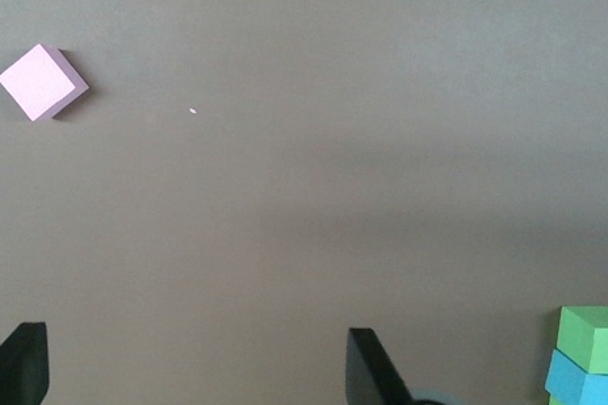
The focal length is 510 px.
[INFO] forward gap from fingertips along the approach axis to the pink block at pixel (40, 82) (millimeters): 377
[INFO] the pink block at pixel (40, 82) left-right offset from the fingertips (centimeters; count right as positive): -19
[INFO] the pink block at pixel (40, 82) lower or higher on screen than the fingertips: higher
